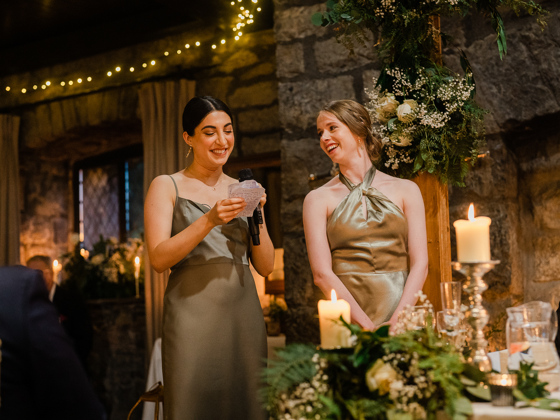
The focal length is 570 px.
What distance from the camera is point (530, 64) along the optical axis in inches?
126

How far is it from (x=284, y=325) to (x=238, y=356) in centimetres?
215

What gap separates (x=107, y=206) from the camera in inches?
263

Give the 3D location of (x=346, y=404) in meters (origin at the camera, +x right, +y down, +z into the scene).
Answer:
(0.13, 0.39, 1.15)

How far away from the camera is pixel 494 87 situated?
3278 millimetres

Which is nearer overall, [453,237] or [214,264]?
[214,264]

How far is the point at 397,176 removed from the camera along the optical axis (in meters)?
2.68

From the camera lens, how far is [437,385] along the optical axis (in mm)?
1178

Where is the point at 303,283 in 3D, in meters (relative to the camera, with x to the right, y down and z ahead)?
(0.15, 0.45, 3.53)

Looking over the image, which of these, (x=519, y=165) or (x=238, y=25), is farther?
(x=238, y=25)

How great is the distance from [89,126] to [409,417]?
17.8 feet

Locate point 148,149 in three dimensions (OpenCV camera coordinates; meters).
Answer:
(-1.26, -0.58, 5.48)

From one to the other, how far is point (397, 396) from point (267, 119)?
13.2 ft

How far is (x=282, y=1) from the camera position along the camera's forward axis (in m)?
3.68

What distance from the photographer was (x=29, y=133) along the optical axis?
625 centimetres

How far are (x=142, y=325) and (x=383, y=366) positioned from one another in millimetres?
4633

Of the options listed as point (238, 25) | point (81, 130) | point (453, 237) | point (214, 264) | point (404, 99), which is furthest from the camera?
point (81, 130)

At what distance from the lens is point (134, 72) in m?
5.76

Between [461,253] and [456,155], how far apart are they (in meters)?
1.36

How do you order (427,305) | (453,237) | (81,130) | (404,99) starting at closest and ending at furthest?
1. (427,305)
2. (404,99)
3. (453,237)
4. (81,130)

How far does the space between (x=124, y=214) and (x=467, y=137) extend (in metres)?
4.81

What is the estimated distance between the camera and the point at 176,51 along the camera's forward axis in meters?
5.52

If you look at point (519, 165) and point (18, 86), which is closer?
point (519, 165)
